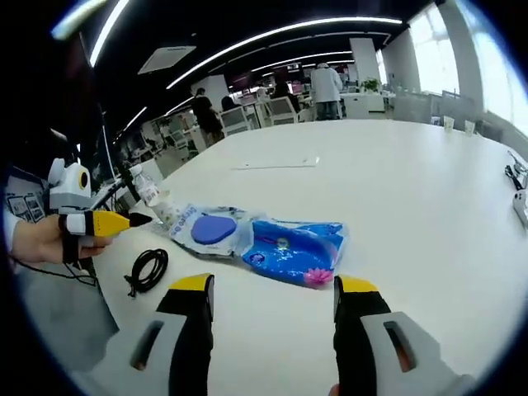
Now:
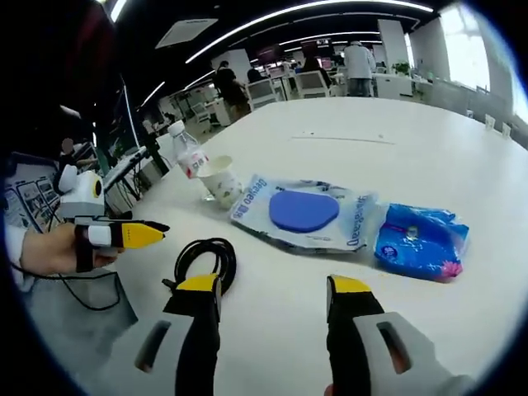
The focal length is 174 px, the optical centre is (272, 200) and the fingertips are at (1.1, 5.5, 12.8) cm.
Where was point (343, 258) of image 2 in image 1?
[228, 262]
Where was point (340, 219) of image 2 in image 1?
[232, 235]
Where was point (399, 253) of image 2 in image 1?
[265, 260]
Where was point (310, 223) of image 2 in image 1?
[212, 238]
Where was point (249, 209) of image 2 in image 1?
[181, 229]
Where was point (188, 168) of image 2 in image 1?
[144, 199]
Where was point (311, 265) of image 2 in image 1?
[207, 267]
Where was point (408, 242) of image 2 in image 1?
[278, 252]
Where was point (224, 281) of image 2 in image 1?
[154, 280]
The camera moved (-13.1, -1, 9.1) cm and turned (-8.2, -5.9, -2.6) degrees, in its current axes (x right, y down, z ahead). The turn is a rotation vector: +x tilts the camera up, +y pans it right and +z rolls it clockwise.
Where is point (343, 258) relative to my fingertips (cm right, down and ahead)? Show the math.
Same point in image 1: (228, 262)
Lens distortion: too large to triangulate
Estimated depth ≈ 18.7 cm
Right of the camera ≈ 8.5 cm
Down from the camera ≈ 6.9 cm
Offset = (right, down, depth) − fingertips = (8.5, 6.9, 18.7) − (1.1, 5.5, 12.8) = (7.4, 1.4, 5.9) cm
Would closing now pinch that exact spot? no
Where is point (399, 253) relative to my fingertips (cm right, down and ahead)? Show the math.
Same point in image 1: (265, 260)
Lens distortion: too large to triangulate
Estimated depth ≈ 15.2 cm
Right of the camera ≈ 14.5 cm
Down from the camera ≈ 6.0 cm
Offset = (right, down, depth) − fingertips = (14.5, 6.0, 15.2) − (1.1, 5.5, 12.8) = (13.4, 0.5, 2.4) cm
Would closing now pinch that exact spot? no
